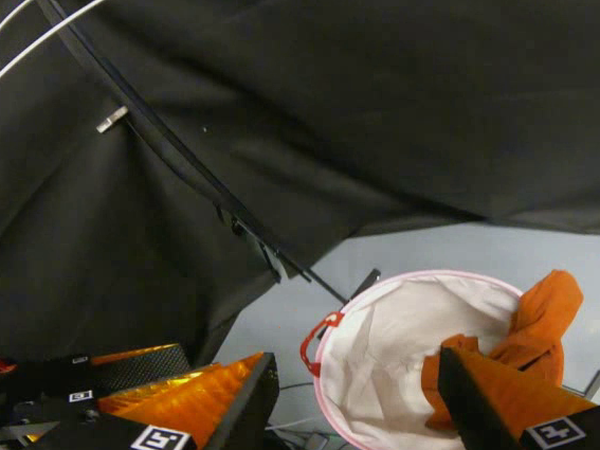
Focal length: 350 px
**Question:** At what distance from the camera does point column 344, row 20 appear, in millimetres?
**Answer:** 500

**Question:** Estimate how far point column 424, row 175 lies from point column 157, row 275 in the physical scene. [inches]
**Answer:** 37.0

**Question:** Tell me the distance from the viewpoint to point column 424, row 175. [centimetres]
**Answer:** 78.2

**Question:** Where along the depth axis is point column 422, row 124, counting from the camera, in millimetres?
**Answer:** 650

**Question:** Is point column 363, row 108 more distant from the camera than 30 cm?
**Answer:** Yes.

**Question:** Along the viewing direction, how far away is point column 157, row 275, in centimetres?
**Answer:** 110.8

